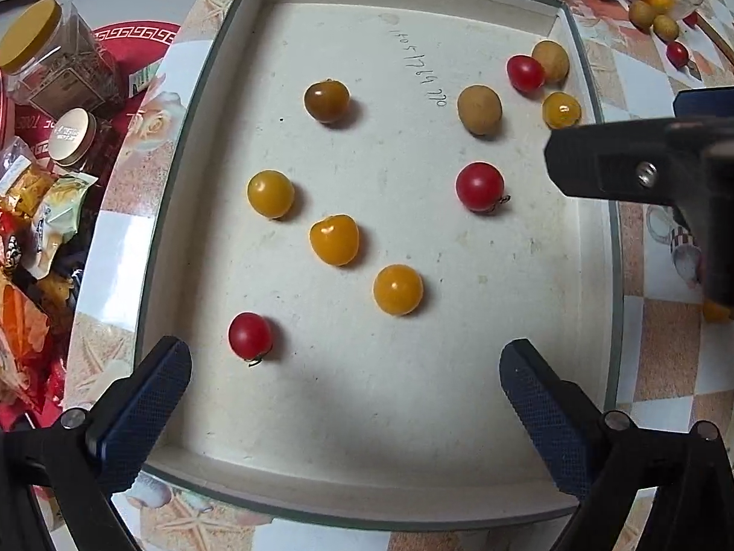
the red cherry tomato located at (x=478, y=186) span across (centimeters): 2.2
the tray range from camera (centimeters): 15.4
